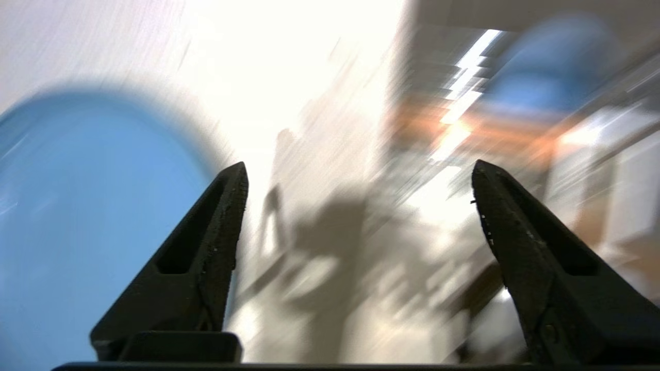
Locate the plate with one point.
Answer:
[87,226]

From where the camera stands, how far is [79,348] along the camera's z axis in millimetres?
233

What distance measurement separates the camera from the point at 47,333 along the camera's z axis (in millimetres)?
239

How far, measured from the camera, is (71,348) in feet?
0.770

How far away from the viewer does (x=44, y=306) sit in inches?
9.57
